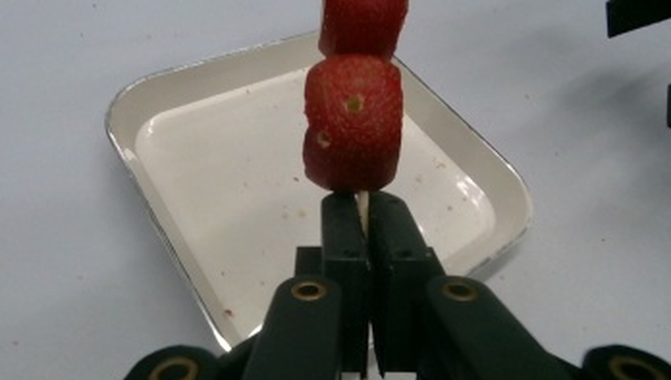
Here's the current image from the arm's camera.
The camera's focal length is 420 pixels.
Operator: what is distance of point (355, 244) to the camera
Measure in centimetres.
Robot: Depth: 8 cm.
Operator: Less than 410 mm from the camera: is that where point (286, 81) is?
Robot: yes
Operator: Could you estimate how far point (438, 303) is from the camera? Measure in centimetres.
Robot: About 7 cm from the camera.
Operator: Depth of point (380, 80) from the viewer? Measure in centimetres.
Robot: Approximately 9 cm.
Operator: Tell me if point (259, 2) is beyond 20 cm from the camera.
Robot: yes
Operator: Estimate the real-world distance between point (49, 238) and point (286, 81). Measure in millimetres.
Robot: I get 135 mm.
